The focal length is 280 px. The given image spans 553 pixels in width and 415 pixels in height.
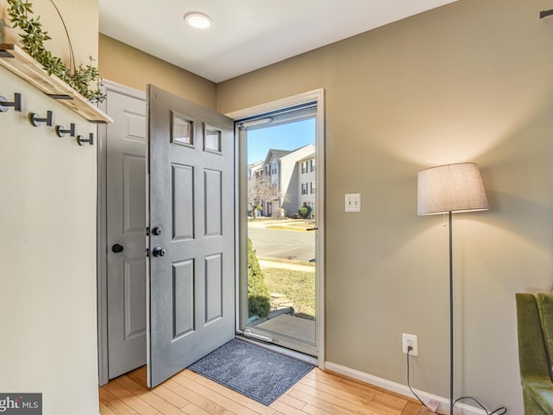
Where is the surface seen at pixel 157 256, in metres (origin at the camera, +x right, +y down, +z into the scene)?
(-0.79, 0.33, 1.93)

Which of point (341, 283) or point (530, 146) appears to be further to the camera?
point (341, 283)

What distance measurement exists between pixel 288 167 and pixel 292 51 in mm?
902

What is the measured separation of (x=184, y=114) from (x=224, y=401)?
1.95m

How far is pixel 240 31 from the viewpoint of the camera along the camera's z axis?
1.93m

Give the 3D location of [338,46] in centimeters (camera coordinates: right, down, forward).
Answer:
(45, -116, 203)

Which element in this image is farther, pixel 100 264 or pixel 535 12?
pixel 100 264

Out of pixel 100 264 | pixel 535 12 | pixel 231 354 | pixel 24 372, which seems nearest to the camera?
pixel 24 372

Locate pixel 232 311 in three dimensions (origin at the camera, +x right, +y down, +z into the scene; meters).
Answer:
(-0.39, 0.95, 2.60)

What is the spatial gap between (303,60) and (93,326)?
2.22m

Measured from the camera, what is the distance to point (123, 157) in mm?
2075

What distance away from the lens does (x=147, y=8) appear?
5.65ft

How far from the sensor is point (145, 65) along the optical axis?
2.24m

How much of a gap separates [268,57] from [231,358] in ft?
7.89

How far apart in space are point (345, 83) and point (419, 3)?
1.95ft

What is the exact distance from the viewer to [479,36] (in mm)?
1549

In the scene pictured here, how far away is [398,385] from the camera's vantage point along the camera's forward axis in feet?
5.90

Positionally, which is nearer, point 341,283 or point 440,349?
point 440,349

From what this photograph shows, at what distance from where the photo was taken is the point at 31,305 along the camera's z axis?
1.10 meters

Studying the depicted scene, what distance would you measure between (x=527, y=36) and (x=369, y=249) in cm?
143

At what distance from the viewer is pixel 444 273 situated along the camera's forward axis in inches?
65.0

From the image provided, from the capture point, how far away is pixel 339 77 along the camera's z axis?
203 centimetres

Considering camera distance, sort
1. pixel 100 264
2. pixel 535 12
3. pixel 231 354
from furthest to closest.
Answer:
pixel 231 354 > pixel 100 264 > pixel 535 12
